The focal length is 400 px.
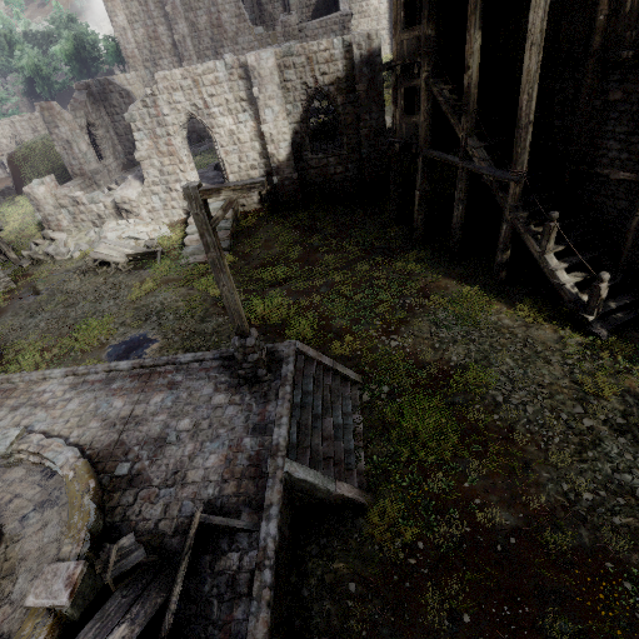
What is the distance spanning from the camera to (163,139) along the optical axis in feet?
70.4

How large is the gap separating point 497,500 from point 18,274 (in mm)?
25467

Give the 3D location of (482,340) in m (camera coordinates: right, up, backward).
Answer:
(4.94, -0.65, -12.04)

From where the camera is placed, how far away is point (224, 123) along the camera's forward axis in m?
21.0

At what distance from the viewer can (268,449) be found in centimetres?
825

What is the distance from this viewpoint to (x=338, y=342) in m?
12.9

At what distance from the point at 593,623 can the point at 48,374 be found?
44.5 ft

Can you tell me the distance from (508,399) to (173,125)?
2054 centimetres

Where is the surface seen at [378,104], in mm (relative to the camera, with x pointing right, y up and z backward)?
(2953, 10688, -19919)

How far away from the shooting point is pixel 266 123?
20.6m

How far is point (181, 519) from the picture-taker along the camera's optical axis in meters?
7.32

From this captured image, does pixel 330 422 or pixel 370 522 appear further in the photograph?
pixel 330 422

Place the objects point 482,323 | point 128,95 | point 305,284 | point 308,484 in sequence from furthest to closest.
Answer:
1. point 128,95
2. point 305,284
3. point 482,323
4. point 308,484

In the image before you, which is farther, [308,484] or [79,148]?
[79,148]

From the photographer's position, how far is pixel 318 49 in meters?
19.0

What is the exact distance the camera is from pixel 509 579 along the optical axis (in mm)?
7003

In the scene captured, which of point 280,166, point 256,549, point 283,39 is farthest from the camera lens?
point 283,39

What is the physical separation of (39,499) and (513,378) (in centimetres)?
1106

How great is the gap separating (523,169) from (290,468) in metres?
10.7

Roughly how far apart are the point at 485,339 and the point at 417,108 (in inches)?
373

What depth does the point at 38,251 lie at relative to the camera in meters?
24.0

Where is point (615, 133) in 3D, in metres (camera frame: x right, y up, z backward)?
(8.35, 5.23, -11.15)

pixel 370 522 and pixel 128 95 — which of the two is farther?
pixel 128 95
